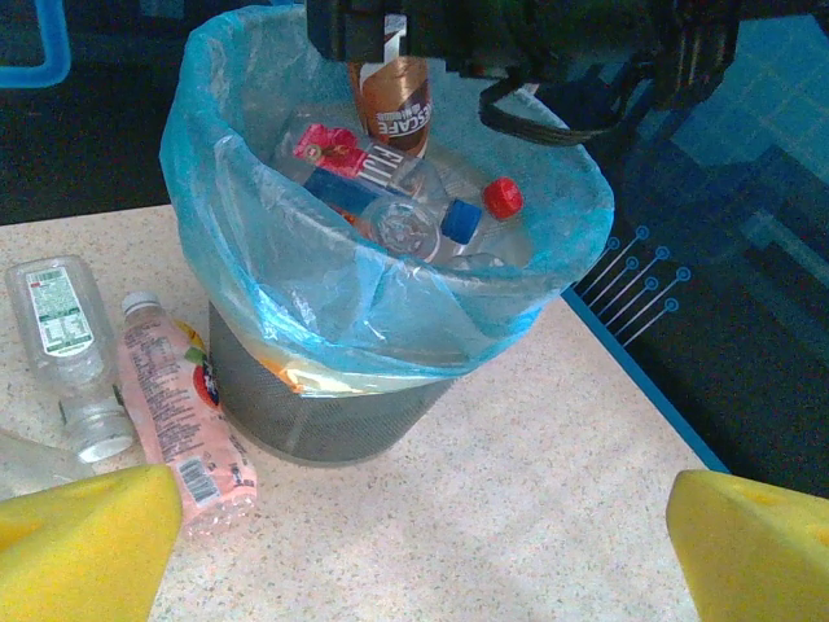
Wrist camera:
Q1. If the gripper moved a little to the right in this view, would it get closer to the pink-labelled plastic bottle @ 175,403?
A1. no

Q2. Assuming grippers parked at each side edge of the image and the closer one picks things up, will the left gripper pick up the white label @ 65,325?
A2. yes

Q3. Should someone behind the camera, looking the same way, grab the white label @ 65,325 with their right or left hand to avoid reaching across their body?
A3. left

